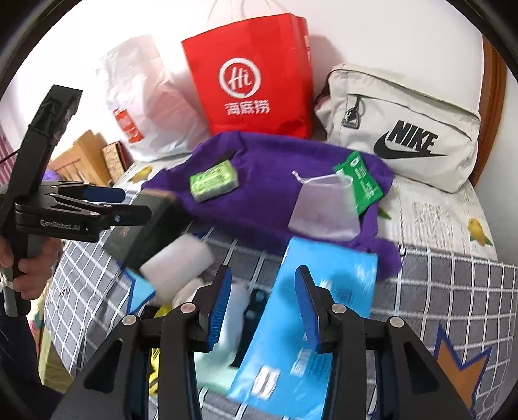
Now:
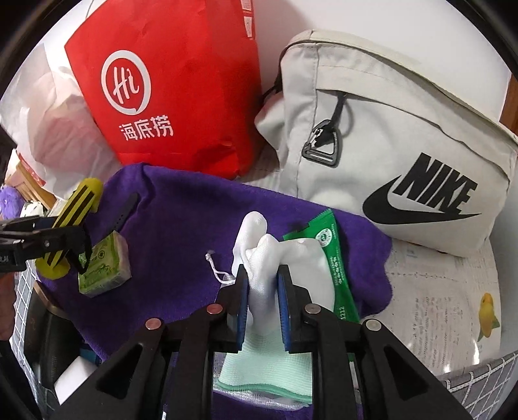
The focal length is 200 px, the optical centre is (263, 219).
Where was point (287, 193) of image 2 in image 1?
[334, 145]
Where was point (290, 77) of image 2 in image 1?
[334, 88]
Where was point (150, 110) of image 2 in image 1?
[256, 96]
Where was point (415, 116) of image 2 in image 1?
[394, 103]
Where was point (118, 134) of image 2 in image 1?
[222, 110]
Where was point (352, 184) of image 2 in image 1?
[367, 137]
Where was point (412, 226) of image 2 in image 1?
[402, 160]
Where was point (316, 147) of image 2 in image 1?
[348, 121]
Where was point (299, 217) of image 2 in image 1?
[341, 156]
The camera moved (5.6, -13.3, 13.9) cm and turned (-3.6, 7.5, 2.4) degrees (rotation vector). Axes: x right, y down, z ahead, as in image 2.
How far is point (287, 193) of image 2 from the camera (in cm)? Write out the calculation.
Match in image 1: (334, 145)
Lens distortion: too large to triangulate
Depth by eye ≈ 19.8 cm
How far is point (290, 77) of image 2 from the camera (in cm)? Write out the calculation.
Match in image 1: (334, 88)
Lens distortion: too large to triangulate
Depth by eye ≈ 14.7 cm
